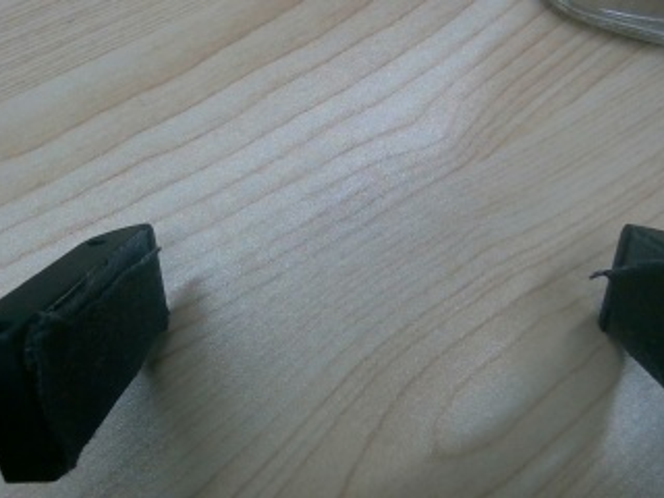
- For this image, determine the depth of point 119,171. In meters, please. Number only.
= 0.115
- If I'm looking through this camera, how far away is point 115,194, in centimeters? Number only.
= 11.3
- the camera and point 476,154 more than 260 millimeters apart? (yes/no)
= no
